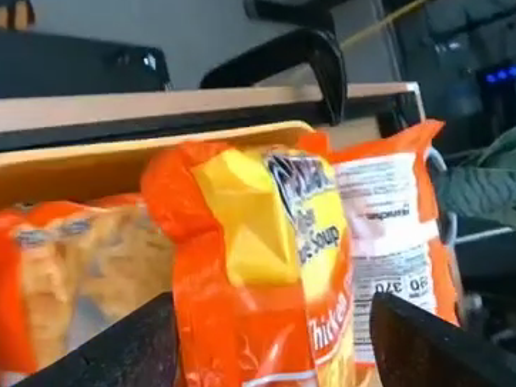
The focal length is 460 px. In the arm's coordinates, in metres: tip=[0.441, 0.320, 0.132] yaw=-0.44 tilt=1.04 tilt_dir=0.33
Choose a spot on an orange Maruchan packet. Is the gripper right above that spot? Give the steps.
Orange Maruchan packet: at (255, 323)
Spot straight below the gripper: (273, 309)
Error right in the picture ≈ -0.004 m
Error up in the picture ≈ -0.003 m
Picture right, in the arm's axes = (cos(yaw), sin(yaw)) = (cos(-0.44), sin(-0.44)) = (0.905, -0.426)
Picture up, in the arm's axes = (-sin(yaw), cos(yaw)) = (0.426, 0.905)
Move = error right · picture right + error up · picture up = -0.004 · (0.905, -0.426) + (-0.003) · (0.426, 0.905) = (-0.005, -0.001) m
Goal = tip + move = (0.441, 0.320) + (-0.005, -0.001) = (0.436, 0.319) m
Distance to move = √((-0.005)² + (-0.001)²) = 0.005 m
Lined up (within 0.02 m)? 0.005 < 0.02, so yes
